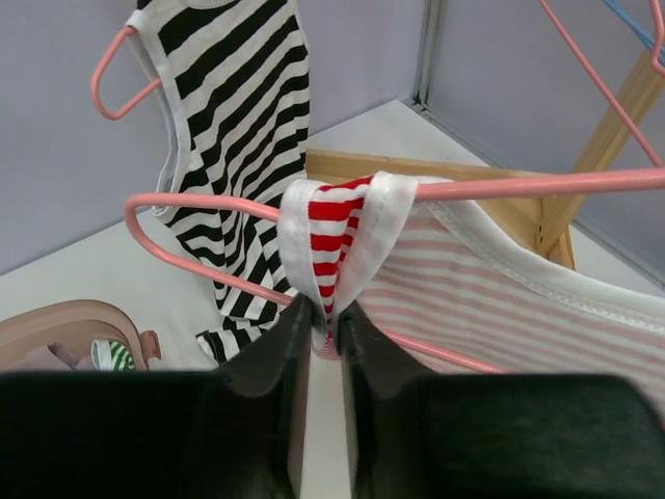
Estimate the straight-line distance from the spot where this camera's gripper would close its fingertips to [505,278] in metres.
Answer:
0.069

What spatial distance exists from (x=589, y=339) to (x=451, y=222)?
0.263 ft

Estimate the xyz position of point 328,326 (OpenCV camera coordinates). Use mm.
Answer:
(-2, 26, 144)

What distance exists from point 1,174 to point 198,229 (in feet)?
1.182

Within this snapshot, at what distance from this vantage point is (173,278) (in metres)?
0.652

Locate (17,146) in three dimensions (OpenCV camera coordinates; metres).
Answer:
(-0.440, -0.149, 0.556)

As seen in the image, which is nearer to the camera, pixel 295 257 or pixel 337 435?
pixel 295 257

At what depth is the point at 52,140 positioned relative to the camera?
1.894 ft

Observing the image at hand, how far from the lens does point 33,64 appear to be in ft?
1.662

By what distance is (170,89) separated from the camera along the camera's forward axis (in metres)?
0.324

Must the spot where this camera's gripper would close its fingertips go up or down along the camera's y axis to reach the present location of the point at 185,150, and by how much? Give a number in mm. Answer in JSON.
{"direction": "up", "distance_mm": 111}

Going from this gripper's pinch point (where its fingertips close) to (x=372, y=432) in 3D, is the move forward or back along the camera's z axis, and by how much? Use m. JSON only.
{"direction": "back", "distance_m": 0.096}

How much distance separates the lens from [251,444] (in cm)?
5.3

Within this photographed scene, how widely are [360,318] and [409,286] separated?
5.8 centimetres

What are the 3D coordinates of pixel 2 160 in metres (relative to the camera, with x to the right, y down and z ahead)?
(-0.462, -0.129, 0.559)

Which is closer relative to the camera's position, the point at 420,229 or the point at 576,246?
the point at 420,229

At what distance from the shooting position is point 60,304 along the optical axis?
49.9cm

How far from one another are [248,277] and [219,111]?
241 mm

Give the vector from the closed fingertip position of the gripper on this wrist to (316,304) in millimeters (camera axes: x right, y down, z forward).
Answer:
(-4, -2, -11)

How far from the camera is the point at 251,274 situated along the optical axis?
578 millimetres

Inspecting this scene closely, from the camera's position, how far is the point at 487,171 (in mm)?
693

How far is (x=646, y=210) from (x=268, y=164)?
0.600m

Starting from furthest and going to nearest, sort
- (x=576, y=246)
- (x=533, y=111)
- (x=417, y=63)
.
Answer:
(x=417, y=63)
(x=533, y=111)
(x=576, y=246)

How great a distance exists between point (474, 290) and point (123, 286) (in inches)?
24.64

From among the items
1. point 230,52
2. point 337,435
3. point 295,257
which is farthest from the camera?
point 337,435

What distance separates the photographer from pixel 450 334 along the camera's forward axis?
18.4 cm

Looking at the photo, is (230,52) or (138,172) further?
(138,172)
